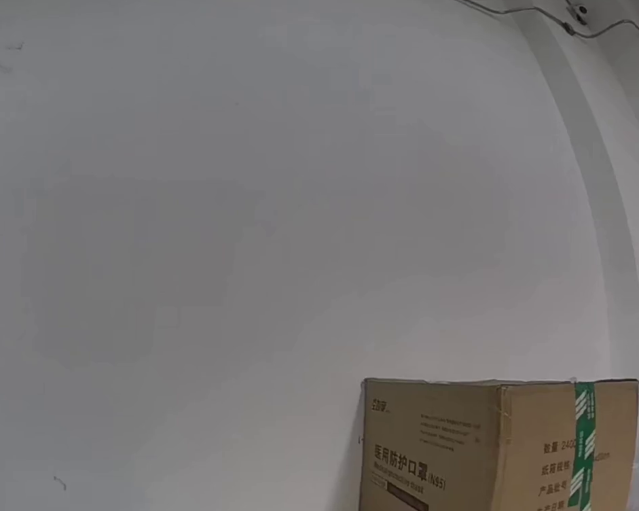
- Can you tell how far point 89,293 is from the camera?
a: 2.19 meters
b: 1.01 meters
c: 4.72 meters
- b: 1.01 meters
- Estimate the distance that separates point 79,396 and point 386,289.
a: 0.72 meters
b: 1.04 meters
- b: 1.04 meters
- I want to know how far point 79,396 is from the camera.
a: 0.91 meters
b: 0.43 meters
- a: 0.91 meters
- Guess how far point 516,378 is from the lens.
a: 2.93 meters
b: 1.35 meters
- b: 1.35 meters
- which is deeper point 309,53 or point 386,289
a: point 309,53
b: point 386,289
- a: point 309,53
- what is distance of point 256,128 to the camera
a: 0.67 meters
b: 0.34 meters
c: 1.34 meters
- c: 1.34 meters
